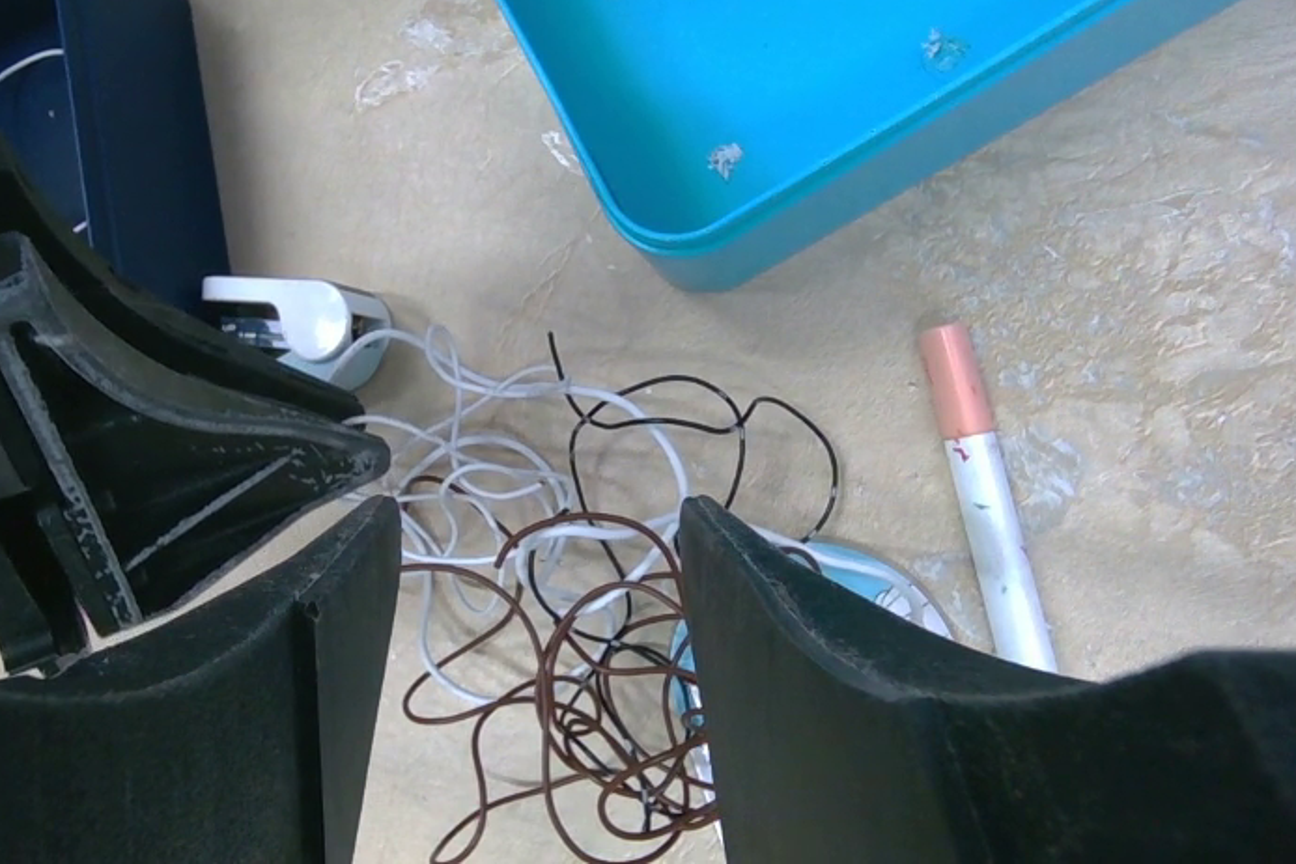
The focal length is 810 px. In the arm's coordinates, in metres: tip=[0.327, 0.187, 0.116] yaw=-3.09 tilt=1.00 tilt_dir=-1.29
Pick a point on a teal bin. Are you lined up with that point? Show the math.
Teal bin: at (772, 94)
Spot straight below the gripper: (659, 500)
Offset right in the picture: about 0.036 m
Offset up in the picture: about 0.119 m
Picture right, in the arm's axes = (cos(yaw), sin(yaw)) = (cos(-3.09), sin(-3.09)) = (-0.999, -0.052)
Picture up, in the arm's axes = (-sin(yaw), cos(yaw)) = (0.052, -0.999)
Move = offset right * picture right + offset up * picture up = 0.036 * (-0.999, -0.052) + 0.119 * (0.052, -0.999) = (-0.030, -0.121) m
Target = tip + move = (0.327, 0.187) + (-0.030, -0.121) = (0.297, 0.066) m
Distance to move = sqrt((-0.030)^2 + (-0.121)^2) = 0.125 m
Lined up (within 0.02 m)? 0.125 >= 0.02, so no
